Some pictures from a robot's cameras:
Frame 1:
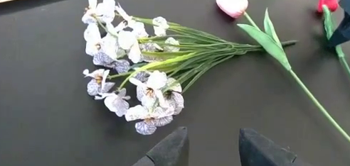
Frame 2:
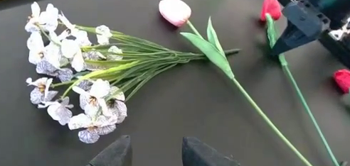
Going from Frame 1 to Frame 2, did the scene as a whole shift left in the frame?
yes

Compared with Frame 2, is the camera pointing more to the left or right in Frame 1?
left

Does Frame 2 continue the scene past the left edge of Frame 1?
no

